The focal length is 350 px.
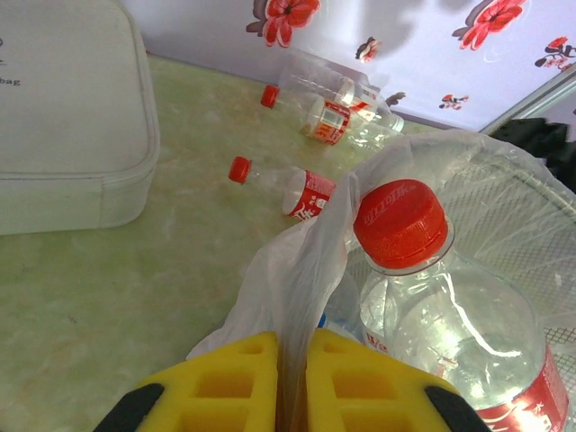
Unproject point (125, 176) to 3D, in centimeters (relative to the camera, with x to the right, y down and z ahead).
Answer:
(-13.5, -3.2, 29.3)

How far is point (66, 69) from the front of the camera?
0.305 metres

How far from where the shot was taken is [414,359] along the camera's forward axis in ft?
0.448

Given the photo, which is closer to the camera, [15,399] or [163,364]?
[15,399]

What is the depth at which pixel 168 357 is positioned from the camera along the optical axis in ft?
1.073

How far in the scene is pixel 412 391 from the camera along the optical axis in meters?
0.061

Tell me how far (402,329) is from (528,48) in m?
0.712

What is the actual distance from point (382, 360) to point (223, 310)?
12.56 inches

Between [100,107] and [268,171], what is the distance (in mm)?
228

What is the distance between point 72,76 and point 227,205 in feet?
0.660

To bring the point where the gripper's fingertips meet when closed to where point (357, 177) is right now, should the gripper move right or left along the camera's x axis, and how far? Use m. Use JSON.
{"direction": "right", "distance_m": 0.022}

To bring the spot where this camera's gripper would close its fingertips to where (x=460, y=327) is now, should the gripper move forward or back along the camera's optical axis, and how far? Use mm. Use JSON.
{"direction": "forward", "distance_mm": 38}

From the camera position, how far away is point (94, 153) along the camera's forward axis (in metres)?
0.285

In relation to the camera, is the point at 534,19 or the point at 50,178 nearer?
the point at 50,178

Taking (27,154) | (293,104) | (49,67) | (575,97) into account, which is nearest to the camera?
(27,154)

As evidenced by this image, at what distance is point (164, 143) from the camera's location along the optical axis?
426 millimetres

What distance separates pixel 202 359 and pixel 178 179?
366 millimetres

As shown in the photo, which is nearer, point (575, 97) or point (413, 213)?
point (413, 213)

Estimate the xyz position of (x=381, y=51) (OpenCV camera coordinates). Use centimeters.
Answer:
(15.3, -26.9, 57.7)

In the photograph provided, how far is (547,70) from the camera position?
2.265ft

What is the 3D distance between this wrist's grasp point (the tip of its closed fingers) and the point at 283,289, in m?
0.010

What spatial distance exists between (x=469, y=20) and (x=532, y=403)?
23.51 inches

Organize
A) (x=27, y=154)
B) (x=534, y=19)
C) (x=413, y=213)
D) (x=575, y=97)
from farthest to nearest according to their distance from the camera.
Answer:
(x=575, y=97) → (x=534, y=19) → (x=27, y=154) → (x=413, y=213)

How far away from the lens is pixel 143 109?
1.067 ft

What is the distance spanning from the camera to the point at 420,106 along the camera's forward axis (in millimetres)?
722

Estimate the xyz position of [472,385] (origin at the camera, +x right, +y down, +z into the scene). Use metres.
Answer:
(0.069, 0.064, 0.131)

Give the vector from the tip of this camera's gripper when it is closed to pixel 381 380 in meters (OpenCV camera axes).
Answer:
(0.017, 0.002, -0.026)
